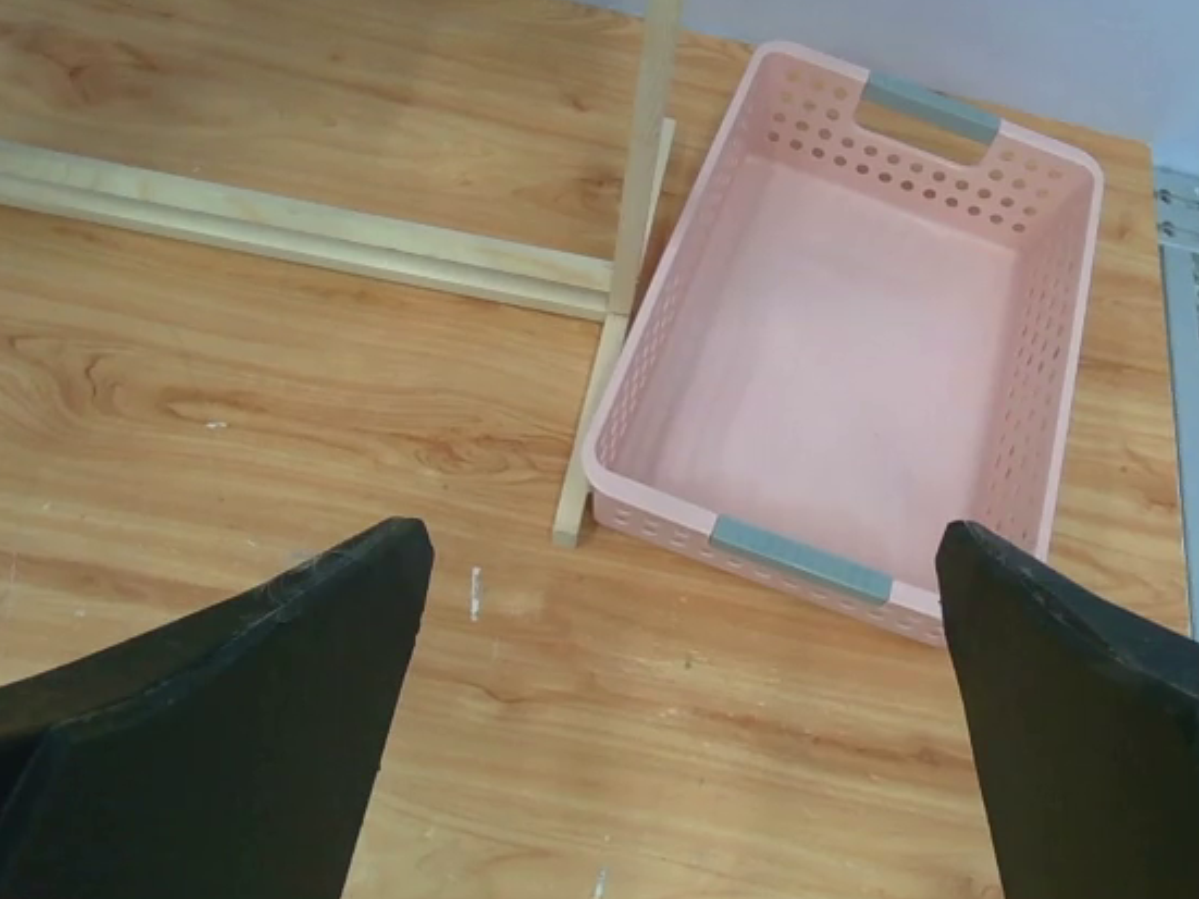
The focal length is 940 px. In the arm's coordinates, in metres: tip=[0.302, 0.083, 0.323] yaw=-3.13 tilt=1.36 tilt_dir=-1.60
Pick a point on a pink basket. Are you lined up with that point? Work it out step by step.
Pink basket: at (838, 399)
Spot straight below the gripper: (594, 788)
Error right in the picture ≈ 0.123 m
Error up in the picture ≈ 0.207 m
Picture right, in the arm's axes = (cos(yaw), sin(yaw)) = (cos(-3.13), sin(-3.13)) = (-1.000, -0.012)
Picture up, in the arm's axes = (-sin(yaw), cos(yaw)) = (0.012, -1.000)
Move = error right × picture right + error up × picture up = 0.123 × (-1.000, -0.012) + 0.207 × (0.012, -1.000) = (-0.121, -0.208) m
New position = tip + move = (0.302, 0.083) + (-0.121, -0.208) = (0.181, -0.125) m
Length of the move = √((-0.121)² + (-0.208)²) = 0.241 m
Lined up (within 0.02 m)? 0.241 ≥ 0.02, so no
